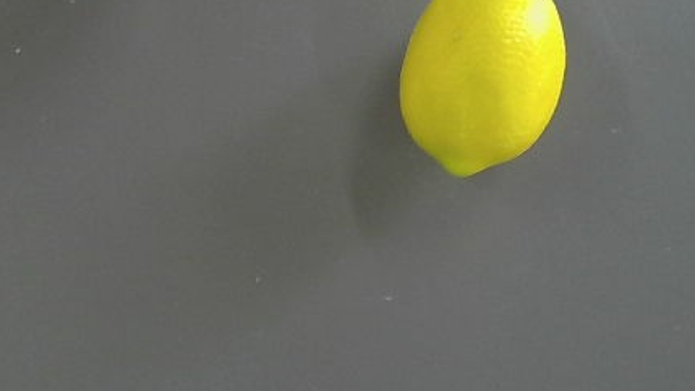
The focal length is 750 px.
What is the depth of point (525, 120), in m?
0.293
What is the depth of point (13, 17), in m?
0.345
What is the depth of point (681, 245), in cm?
34.8
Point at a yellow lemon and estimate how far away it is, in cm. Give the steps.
Pixel: (483, 65)
Opposite edges: (414, 138), (552, 1)
Size in the image = sqrt((552 - 414)^2 + (138 - 1)^2) = 194 px
Actual size: about 7.9 cm
Distance from the camera = focal length * actual size / size in the image = 750 * 7.9 / 194 = 30.5 cm
